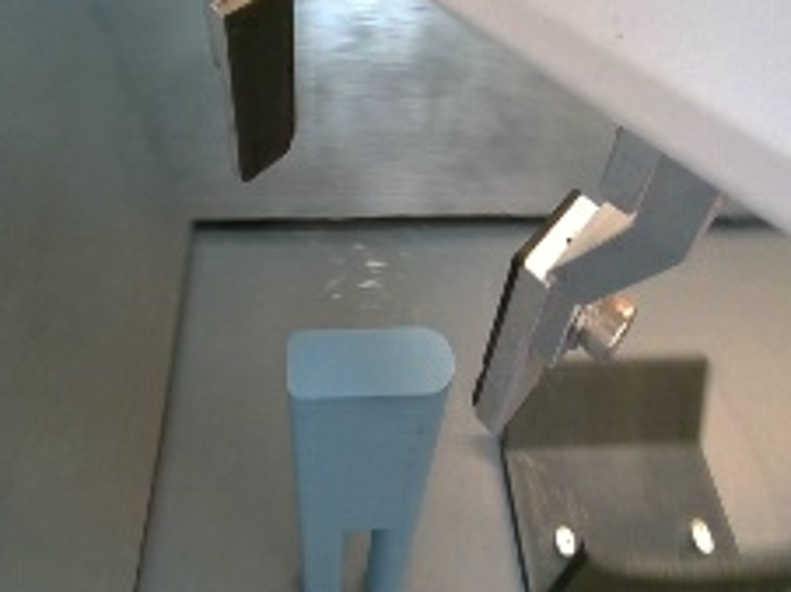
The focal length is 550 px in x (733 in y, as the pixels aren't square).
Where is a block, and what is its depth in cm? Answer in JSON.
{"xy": [365, 408], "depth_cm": 17.2}
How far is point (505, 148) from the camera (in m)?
0.401
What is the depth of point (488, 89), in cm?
39.6
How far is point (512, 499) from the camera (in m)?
0.311
